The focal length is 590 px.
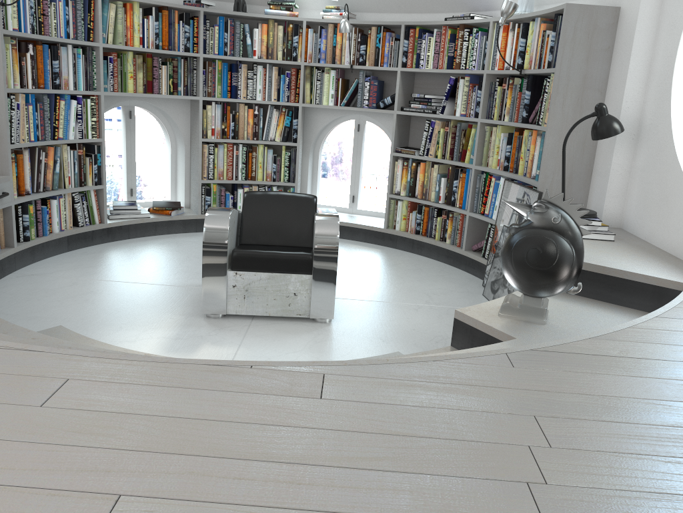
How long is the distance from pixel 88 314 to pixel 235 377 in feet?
8.01

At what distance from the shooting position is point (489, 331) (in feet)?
8.04

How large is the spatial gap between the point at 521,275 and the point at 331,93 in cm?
366

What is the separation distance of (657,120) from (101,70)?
408cm

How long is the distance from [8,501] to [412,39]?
491cm

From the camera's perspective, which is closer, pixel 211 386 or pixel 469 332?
pixel 211 386

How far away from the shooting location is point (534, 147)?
4.27m

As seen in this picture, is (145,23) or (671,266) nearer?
(671,266)

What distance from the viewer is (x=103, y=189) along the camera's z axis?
503 cm

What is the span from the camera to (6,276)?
4.16m

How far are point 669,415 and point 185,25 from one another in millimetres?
4994

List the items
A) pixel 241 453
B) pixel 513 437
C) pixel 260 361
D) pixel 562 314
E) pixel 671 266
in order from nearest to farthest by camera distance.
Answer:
1. pixel 241 453
2. pixel 513 437
3. pixel 260 361
4. pixel 562 314
5. pixel 671 266

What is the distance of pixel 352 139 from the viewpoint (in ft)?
95.4

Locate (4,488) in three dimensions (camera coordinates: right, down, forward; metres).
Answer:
(-0.60, 0.44, 1.05)

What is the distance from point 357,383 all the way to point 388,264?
11.9ft

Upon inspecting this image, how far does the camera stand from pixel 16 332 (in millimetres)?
2477

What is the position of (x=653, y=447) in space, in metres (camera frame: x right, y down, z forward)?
(0.70, 0.47, 1.32)

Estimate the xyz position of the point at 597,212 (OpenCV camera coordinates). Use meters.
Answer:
(1.67, -0.17, 3.85)

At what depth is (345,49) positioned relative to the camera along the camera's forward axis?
5.50 metres

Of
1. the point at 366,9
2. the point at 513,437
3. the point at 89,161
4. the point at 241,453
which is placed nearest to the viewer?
the point at 241,453

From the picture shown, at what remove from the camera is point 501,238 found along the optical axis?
436 cm

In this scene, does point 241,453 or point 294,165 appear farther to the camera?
point 294,165

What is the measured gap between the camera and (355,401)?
4.69ft
